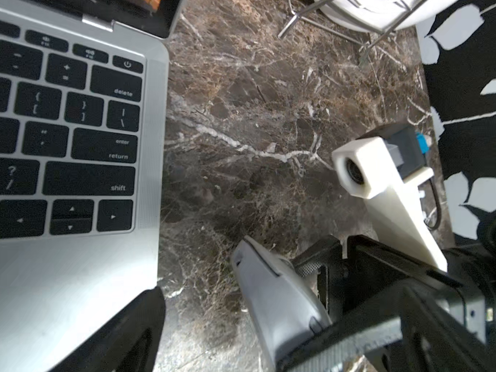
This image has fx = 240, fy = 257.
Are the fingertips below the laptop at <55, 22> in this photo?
yes

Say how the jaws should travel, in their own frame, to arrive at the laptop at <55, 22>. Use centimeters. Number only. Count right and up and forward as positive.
-13, 9, 9

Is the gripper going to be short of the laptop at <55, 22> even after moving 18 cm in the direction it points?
no

